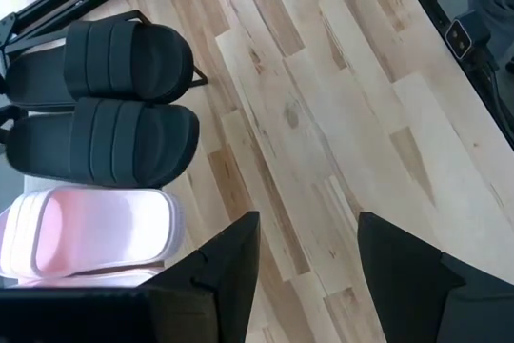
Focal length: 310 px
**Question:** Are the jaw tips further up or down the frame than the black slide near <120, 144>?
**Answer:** down

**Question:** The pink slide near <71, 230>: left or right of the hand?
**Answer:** left

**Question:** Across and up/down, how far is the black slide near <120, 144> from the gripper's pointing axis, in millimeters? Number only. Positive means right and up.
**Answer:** [-182, -24]

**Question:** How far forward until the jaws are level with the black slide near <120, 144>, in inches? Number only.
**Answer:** 8

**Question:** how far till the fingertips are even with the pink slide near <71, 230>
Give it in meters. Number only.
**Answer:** 0.19

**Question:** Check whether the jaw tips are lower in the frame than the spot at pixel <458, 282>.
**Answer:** no

